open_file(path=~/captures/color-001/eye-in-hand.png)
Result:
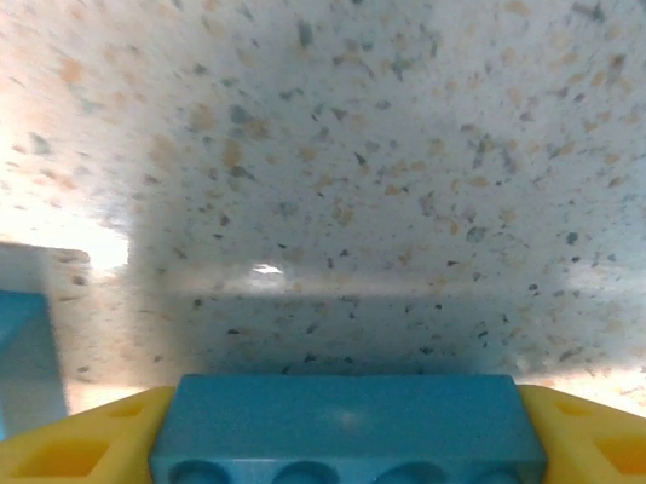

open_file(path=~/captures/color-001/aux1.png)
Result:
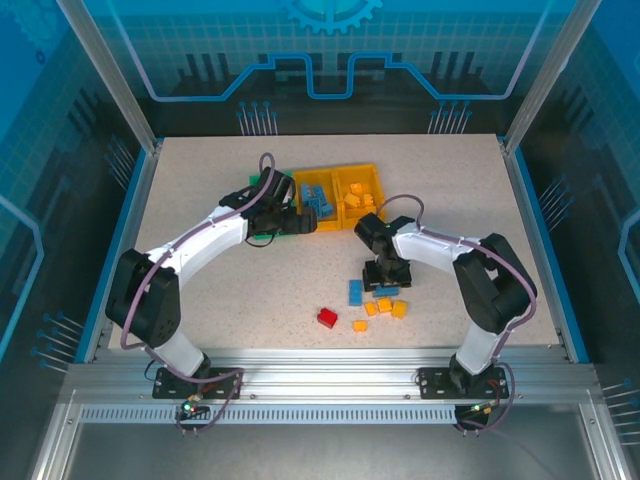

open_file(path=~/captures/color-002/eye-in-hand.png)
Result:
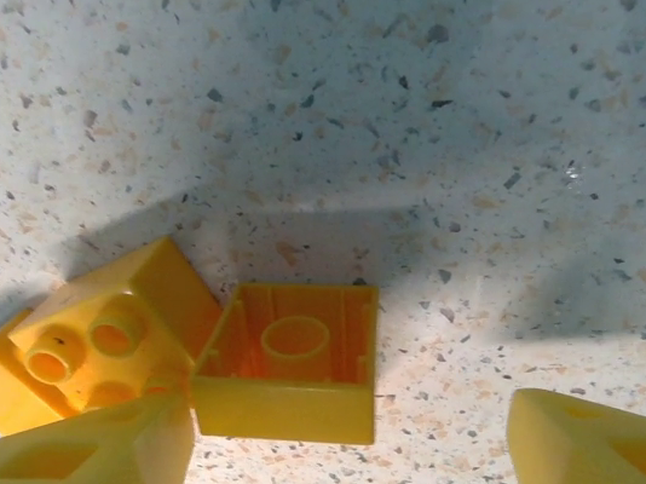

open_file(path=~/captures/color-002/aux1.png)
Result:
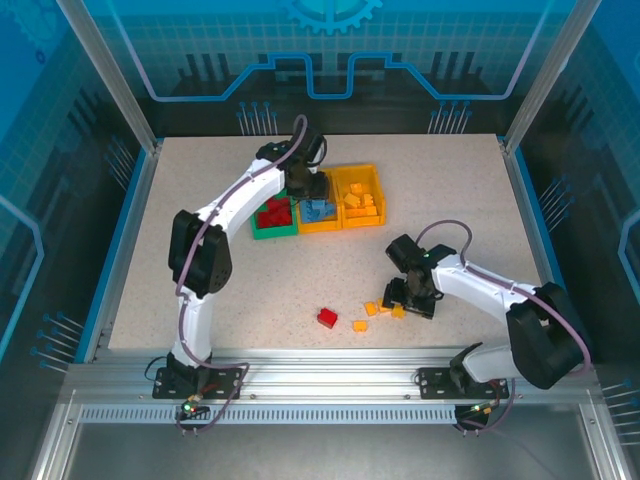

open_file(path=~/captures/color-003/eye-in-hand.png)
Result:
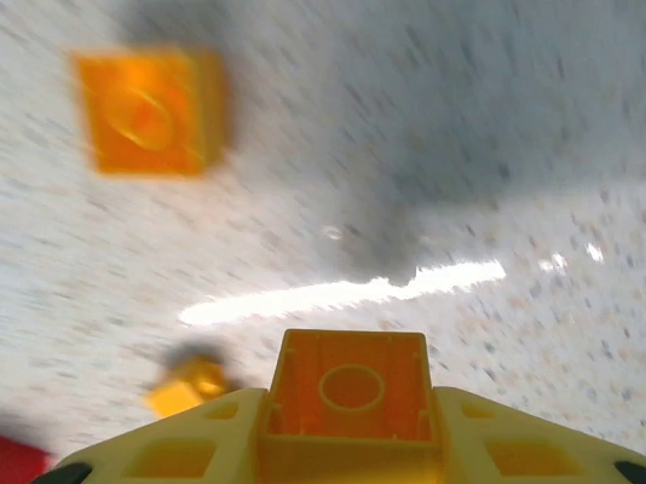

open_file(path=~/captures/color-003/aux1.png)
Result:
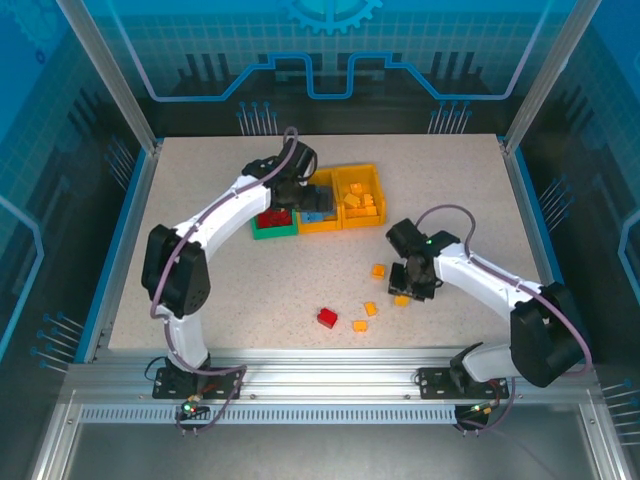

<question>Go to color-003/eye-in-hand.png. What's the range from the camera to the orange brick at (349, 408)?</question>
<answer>About 3.6 inches.</answer>
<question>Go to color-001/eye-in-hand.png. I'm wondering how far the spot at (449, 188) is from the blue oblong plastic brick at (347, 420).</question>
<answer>About 1.7 inches.</answer>
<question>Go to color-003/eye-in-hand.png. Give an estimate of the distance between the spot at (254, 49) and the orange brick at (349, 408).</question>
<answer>About 3.8 inches.</answer>
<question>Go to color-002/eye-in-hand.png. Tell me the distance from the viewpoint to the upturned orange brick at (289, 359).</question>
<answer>About 3.4 inches.</answer>
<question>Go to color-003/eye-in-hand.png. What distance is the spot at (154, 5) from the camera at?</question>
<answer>About 5.2 inches.</answer>
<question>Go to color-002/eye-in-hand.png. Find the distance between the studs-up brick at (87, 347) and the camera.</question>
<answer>About 3.8 inches.</answer>
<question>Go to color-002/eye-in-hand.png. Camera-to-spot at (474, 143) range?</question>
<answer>About 3.4 inches.</answer>
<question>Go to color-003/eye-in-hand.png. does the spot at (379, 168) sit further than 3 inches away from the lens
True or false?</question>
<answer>True.</answer>
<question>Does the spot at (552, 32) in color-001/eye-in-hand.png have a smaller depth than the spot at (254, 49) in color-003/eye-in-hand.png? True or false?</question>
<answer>True.</answer>
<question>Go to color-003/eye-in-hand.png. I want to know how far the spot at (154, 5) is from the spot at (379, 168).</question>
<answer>About 3.0 inches.</answer>
